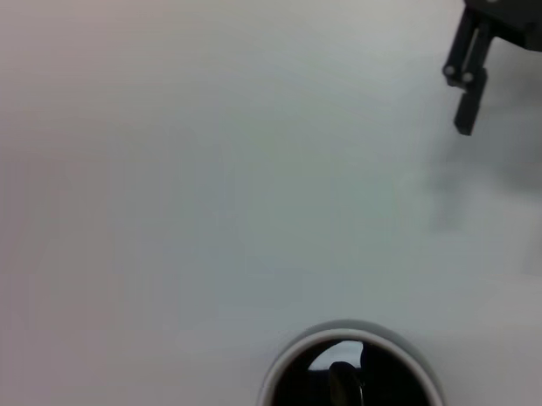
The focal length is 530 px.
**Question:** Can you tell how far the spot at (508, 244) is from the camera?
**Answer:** 0.294 m.

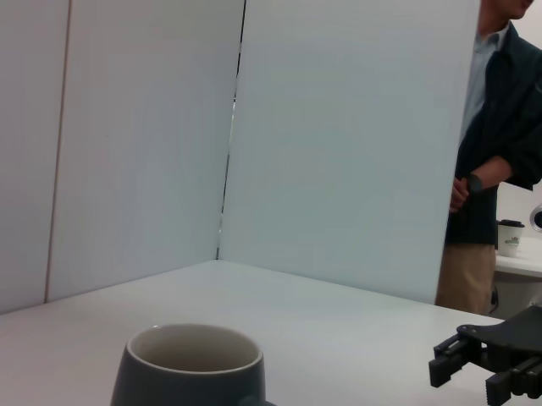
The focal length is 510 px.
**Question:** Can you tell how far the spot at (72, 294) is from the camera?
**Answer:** 0.651 m.

